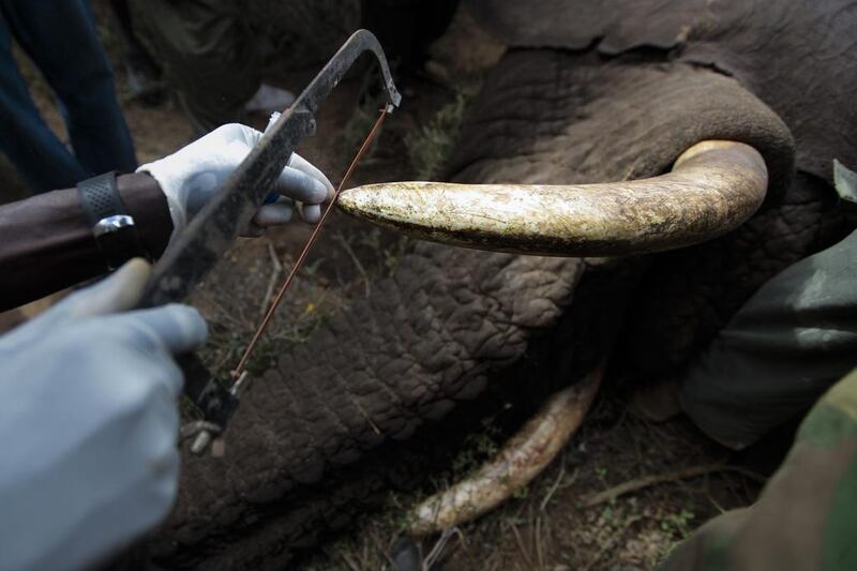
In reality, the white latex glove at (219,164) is 3.3 inches wide.
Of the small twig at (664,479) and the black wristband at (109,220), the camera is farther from the small twig.
